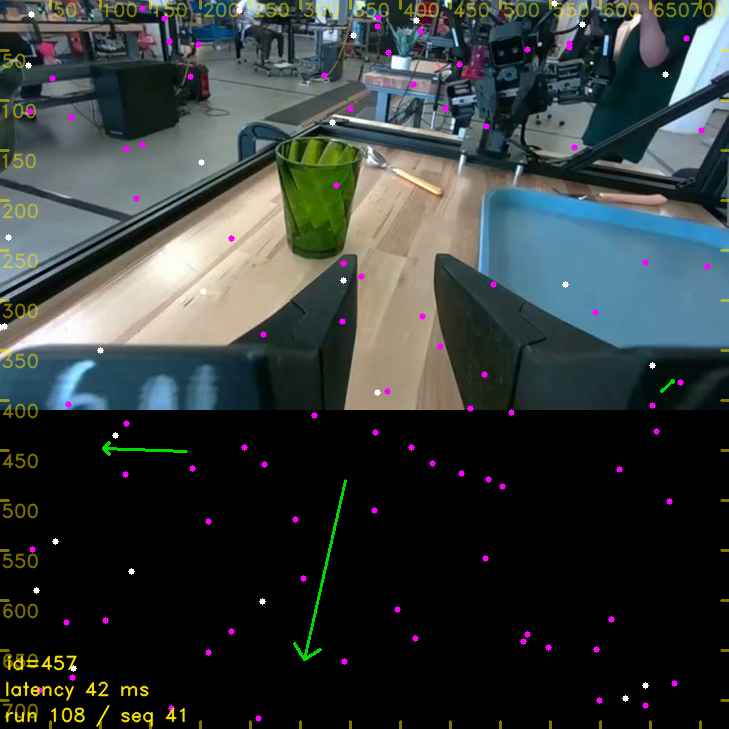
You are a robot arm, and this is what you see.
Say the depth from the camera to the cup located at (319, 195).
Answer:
Roughly 0.368 m
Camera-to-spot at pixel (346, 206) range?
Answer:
Roughly 0.393 m
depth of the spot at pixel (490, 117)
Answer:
Roughly 0.533 m
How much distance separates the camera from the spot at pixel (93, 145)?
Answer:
Roughly 2.917 m
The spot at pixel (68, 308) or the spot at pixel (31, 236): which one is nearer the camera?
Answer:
The spot at pixel (68, 308)
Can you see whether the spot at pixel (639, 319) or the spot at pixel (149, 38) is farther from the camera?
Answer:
The spot at pixel (149, 38)
